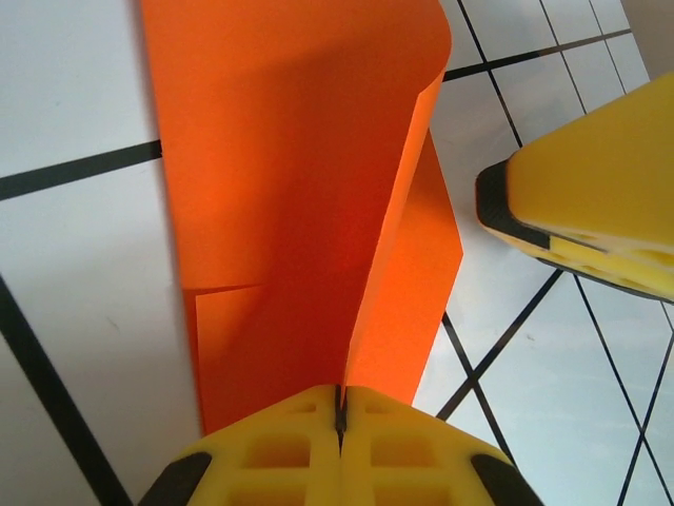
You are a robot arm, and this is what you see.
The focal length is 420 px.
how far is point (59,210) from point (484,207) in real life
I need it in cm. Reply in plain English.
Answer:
It comes to 10.1 cm.
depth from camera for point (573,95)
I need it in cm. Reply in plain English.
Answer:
I'd estimate 25.2 cm.
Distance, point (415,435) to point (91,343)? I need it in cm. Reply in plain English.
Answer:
Approximately 6.1 cm.
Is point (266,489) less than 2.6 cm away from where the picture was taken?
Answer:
no
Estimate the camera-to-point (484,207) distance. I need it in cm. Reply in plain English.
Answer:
Depth: 11.6 cm.
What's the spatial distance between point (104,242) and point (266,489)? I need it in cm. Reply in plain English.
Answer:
Looks like 5.5 cm.
